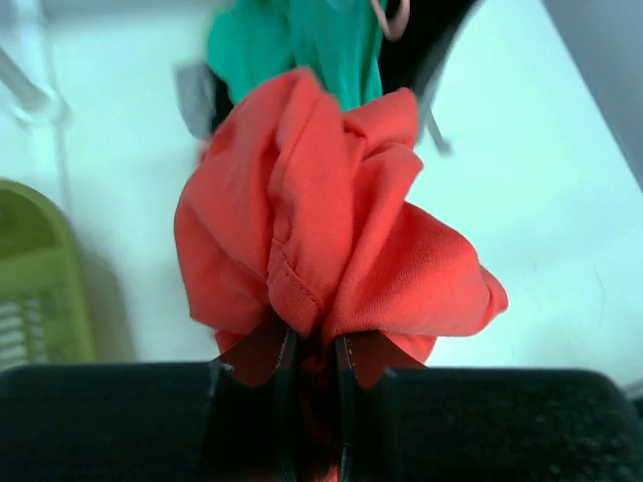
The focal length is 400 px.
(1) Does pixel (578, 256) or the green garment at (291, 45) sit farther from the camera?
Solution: Pixel (578, 256).
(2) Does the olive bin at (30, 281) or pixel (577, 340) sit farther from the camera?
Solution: Pixel (577, 340).
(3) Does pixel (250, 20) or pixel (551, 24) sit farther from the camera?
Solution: Pixel (551, 24).
